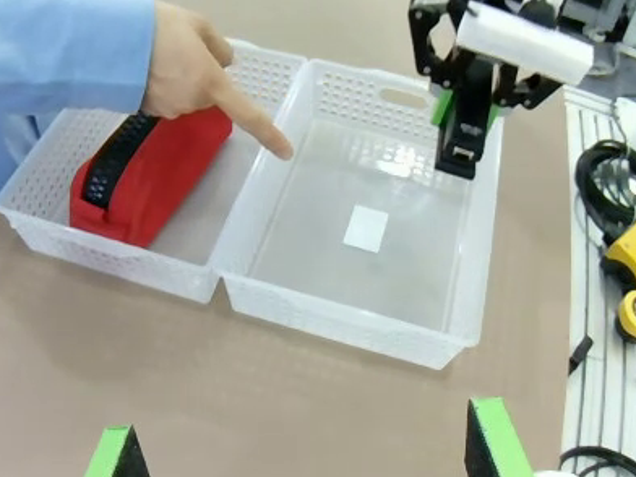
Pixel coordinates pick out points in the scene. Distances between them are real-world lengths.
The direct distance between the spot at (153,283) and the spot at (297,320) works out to 135 mm.
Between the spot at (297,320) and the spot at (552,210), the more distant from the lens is the spot at (552,210).
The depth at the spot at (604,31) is 2365 mm.
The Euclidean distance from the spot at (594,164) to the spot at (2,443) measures 856 mm.
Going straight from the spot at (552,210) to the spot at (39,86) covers 526 mm.
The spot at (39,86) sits 351 mm from the camera.
